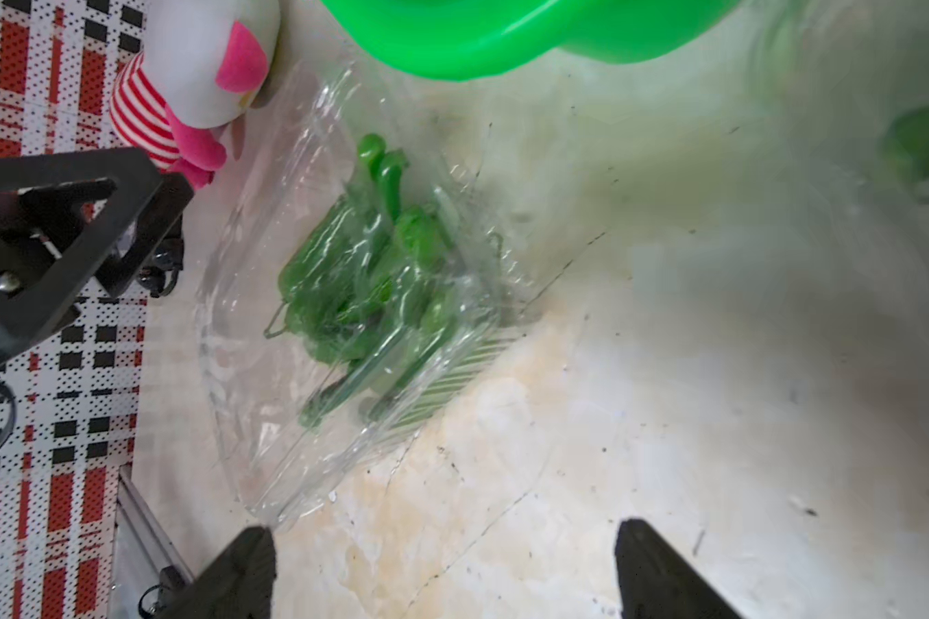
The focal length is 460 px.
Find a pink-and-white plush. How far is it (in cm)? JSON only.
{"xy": [186, 86], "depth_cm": 31.9}
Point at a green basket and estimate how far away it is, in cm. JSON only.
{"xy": [469, 9], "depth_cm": 9.6}
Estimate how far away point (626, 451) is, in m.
0.16
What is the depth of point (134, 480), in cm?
58.9
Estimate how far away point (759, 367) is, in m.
0.14
